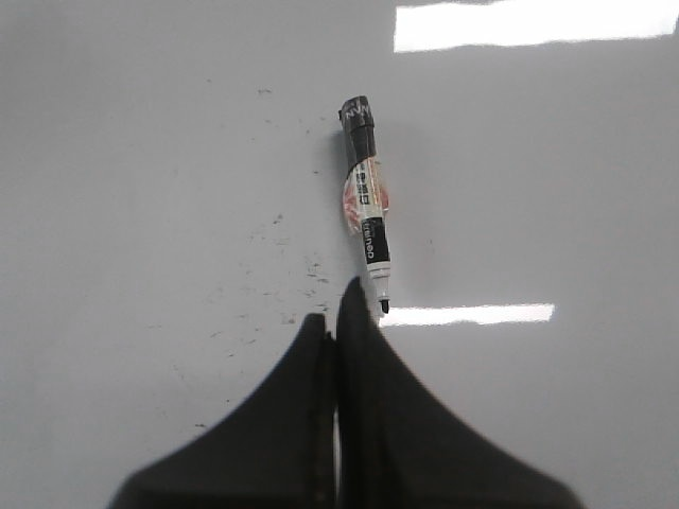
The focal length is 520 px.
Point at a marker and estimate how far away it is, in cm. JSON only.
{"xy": [362, 188], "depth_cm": 32.3}
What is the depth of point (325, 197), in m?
0.348
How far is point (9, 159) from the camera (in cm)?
35.9
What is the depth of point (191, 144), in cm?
35.8
